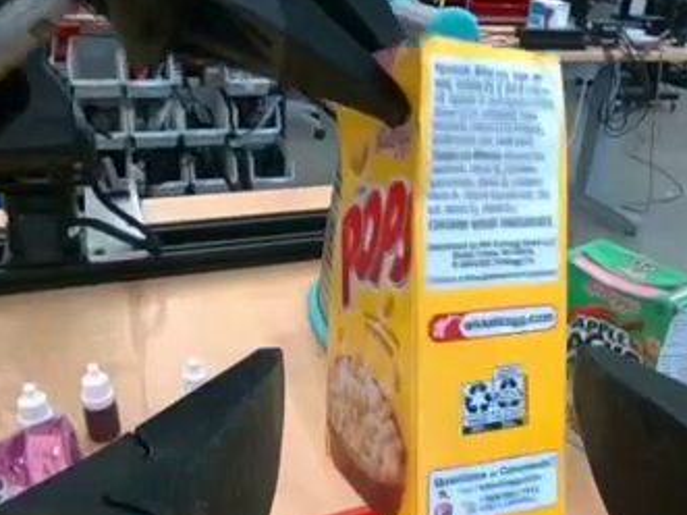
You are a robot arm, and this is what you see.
Is the spot at column 308, row 432 more in the foreground than the spot at column 245, row 320? yep
Camera distance of the spot at column 505, row 432? 16.5 cm
what is distance of the spot at column 503, row 509 to the camera 16.5 cm
In terms of distance to the camera, which is greater: the spot at column 528, row 472 or the spot at column 167, row 154? the spot at column 167, row 154
How far into the scene is the spot at column 393, row 221, counting from the camera? 16.8 cm
